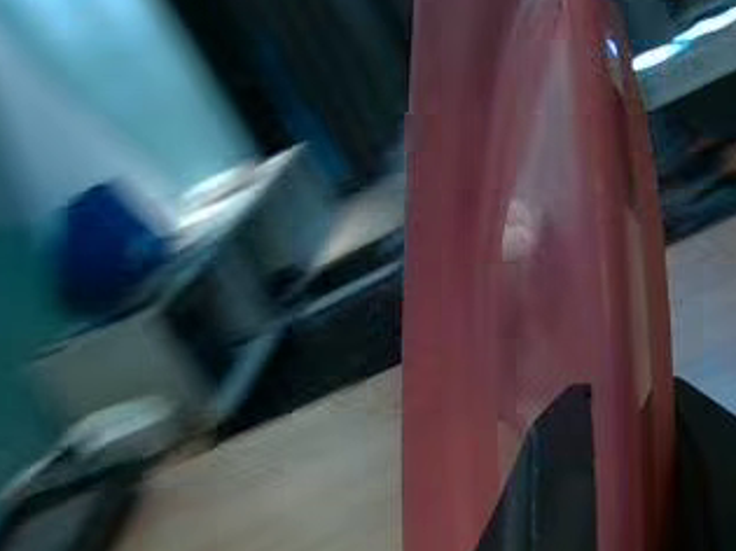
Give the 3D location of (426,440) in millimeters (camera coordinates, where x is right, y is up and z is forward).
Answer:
(14, -39, 223)

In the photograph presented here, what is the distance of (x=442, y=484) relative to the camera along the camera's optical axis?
0.697 feet

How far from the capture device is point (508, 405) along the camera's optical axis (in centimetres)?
17.9

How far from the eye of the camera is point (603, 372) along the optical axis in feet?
0.239

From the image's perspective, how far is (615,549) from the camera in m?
0.068

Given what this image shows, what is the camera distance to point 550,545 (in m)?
0.072

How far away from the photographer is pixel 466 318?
20.4 centimetres

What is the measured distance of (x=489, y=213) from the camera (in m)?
0.190

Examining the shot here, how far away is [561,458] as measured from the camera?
0.080 meters

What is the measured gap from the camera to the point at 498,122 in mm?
180
